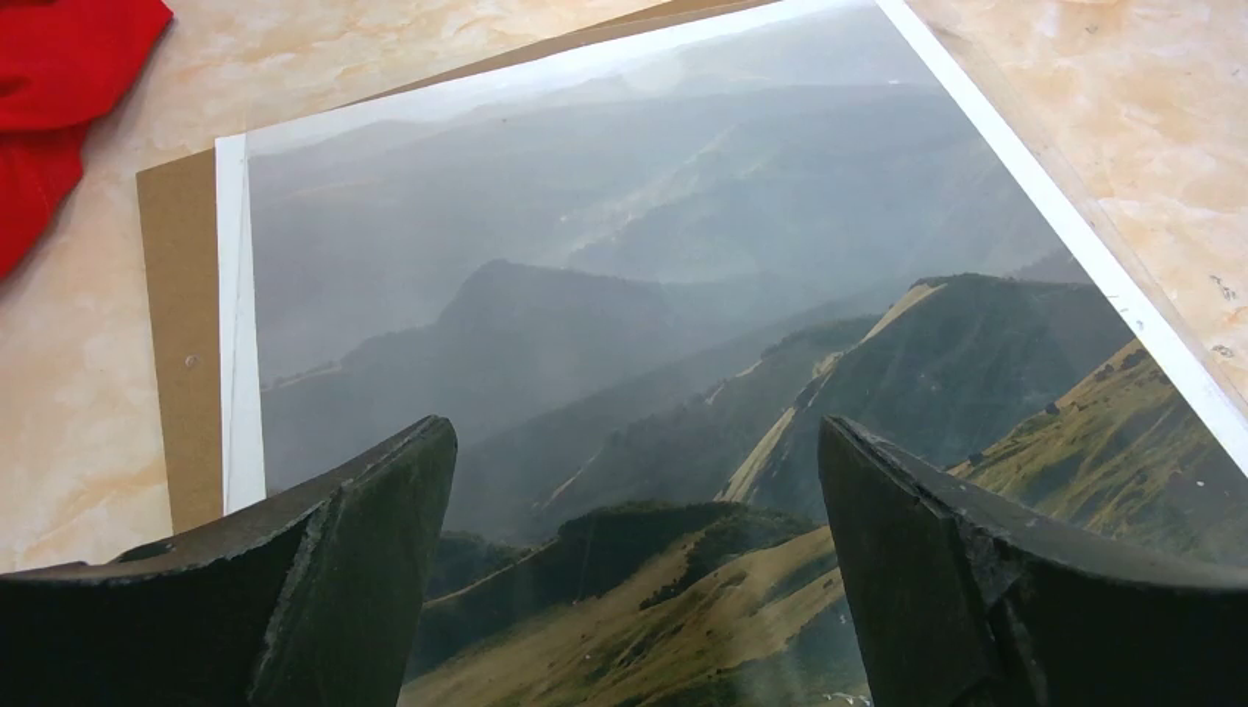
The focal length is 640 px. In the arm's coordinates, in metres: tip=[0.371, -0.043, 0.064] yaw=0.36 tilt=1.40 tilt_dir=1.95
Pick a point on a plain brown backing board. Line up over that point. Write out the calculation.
Plain brown backing board: pixel (180, 183)
Going straight down, the gripper lands at: (642, 492)
Gap right in the image ≈ -0.182 m
Gap up in the image ≈ 0.124 m
Image right, in the arm's axes = (cos(yaw), sin(yaw)) = (cos(0.36), sin(0.36)) = (0.936, 0.352)
Image up, in the arm's axes = (-sin(yaw), cos(yaw)) = (-0.352, 0.936)
Move = gap right · image right + gap up · image up = -0.182 · (0.936, 0.352) + 0.124 · (-0.352, 0.936) = (-0.214, 0.052) m
Goal = tip + move = (0.371, -0.043) + (-0.214, 0.052) = (0.157, 0.009) m
Distance to move = √((-0.214)² + 0.052²) = 0.220 m
Lined up before the move (within 0.02 m)? 0.220 ≥ 0.02, so no
